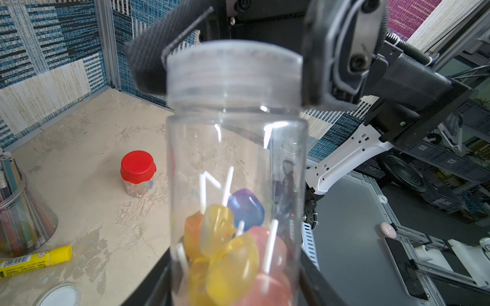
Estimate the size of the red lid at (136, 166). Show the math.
True size ≈ 7.0 cm
Edge pixels: (132, 151), (142, 182)
Size in pixels = √((142 − 132)² + (182 − 151)²) = 33 px
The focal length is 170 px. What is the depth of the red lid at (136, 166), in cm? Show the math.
Distance from the camera = focal length × true size / size in pixels = 170 × 7.0 / 33 = 36.1 cm
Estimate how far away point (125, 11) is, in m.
0.55
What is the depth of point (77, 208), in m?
0.38
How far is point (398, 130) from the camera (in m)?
0.34
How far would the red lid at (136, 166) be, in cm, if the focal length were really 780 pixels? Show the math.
Distance from the camera = focal length × true size / size in pixels = 780 × 7.0 / 33 = 165.5 cm
